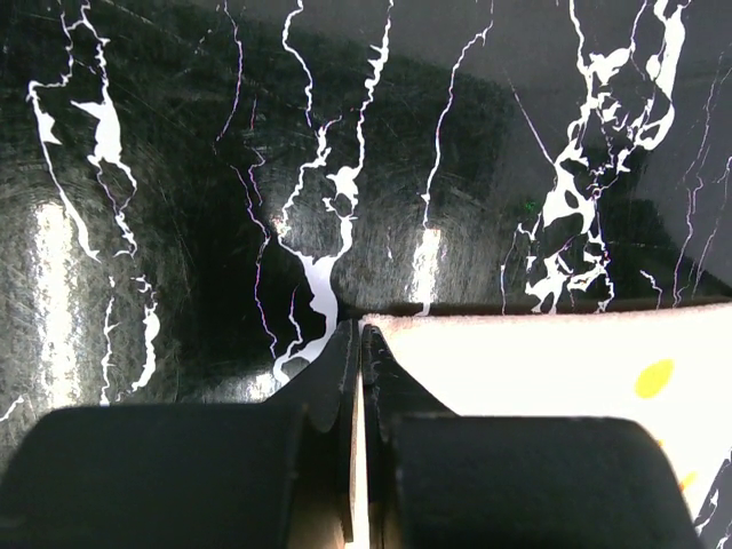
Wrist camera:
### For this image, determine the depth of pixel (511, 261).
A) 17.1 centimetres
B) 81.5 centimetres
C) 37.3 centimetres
A

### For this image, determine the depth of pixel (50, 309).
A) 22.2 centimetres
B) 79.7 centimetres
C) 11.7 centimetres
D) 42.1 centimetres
C

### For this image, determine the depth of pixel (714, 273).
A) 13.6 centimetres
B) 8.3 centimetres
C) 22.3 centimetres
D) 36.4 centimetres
C

